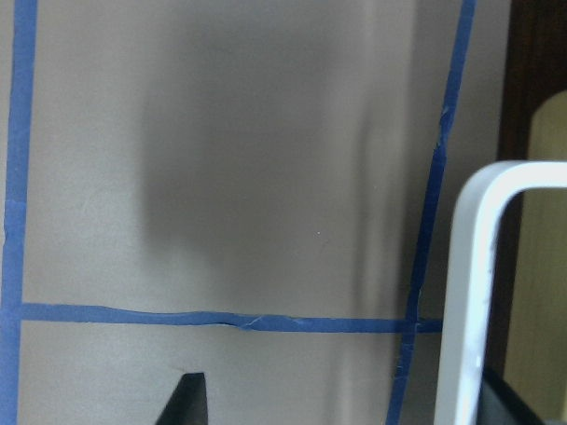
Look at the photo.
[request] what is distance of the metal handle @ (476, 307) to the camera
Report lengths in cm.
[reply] The camera is separated from the metal handle @ (476, 307) by 15.6 centimeters.
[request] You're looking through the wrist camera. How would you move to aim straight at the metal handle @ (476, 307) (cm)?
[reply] In the wrist camera view, aligning the jaws with the metal handle @ (476, 307) takes a move of 5.1 centimeters right and 2.8 centimeters up.
